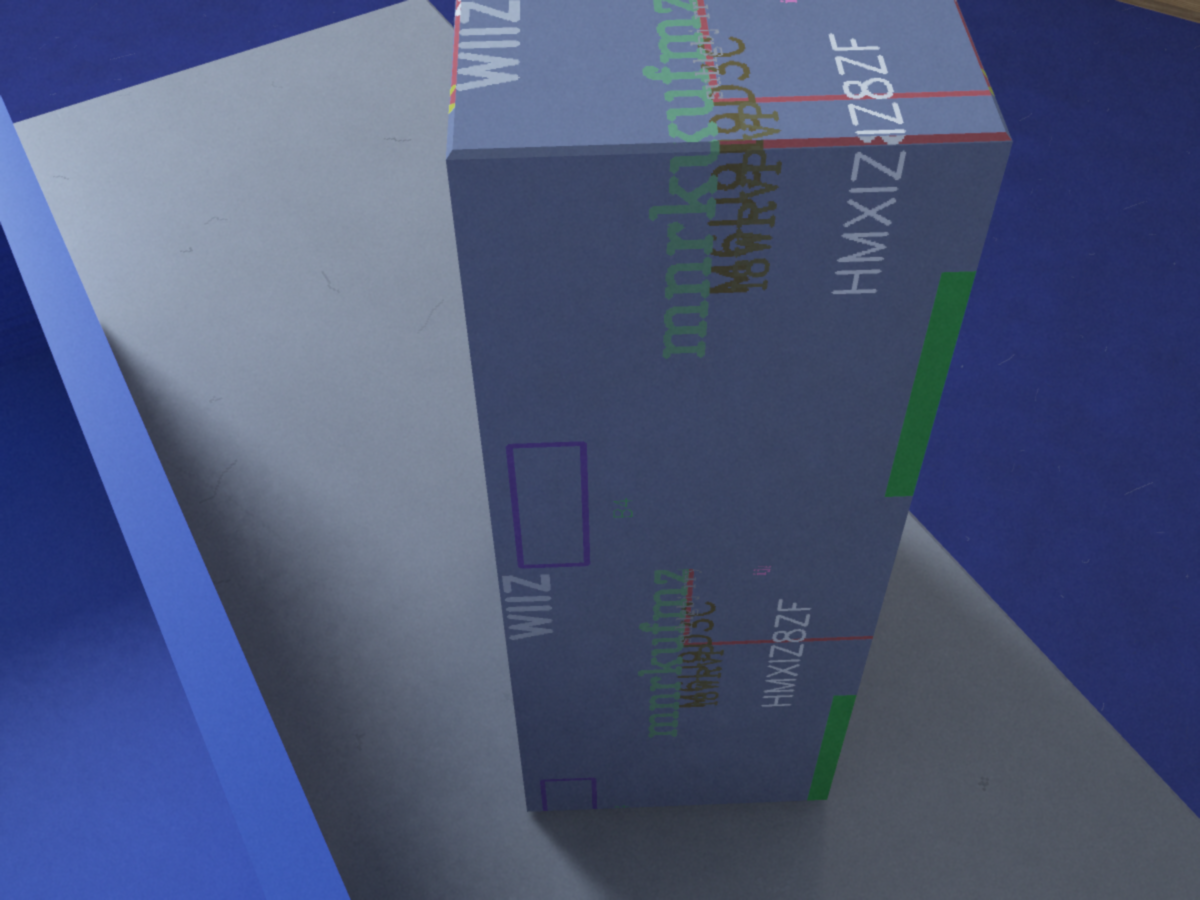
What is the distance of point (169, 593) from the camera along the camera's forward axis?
0.222 meters

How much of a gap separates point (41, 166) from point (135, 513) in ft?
0.770

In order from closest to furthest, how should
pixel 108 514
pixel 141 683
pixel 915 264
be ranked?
pixel 915 264
pixel 141 683
pixel 108 514

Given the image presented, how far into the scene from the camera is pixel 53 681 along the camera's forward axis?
0.962 feet

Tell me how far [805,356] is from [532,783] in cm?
13.0

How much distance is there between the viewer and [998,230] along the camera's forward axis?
1.500 metres

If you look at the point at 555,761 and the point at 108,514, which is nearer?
the point at 555,761

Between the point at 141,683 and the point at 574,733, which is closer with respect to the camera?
the point at 574,733

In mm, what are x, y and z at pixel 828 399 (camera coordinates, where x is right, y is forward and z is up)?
(31, 178, 7)

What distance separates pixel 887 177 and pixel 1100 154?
62.51 inches

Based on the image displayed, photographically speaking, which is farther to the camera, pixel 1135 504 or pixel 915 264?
pixel 1135 504

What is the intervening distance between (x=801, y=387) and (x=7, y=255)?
244mm

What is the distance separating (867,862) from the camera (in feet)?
0.878

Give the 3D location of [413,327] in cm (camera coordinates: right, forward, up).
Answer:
(-5.3, 37.0, 3.5)

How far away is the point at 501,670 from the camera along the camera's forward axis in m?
0.298

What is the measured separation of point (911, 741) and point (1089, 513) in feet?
3.379

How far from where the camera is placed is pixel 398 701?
29.3cm

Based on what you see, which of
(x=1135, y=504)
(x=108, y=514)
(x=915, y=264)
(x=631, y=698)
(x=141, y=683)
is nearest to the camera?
(x=915, y=264)

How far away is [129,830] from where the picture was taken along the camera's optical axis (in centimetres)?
27.0

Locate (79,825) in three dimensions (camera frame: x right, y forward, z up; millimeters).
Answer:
(-109, 271, -79)

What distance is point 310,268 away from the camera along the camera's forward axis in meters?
0.387

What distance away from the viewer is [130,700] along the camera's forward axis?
0.290 meters

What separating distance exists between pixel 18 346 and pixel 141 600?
95 mm
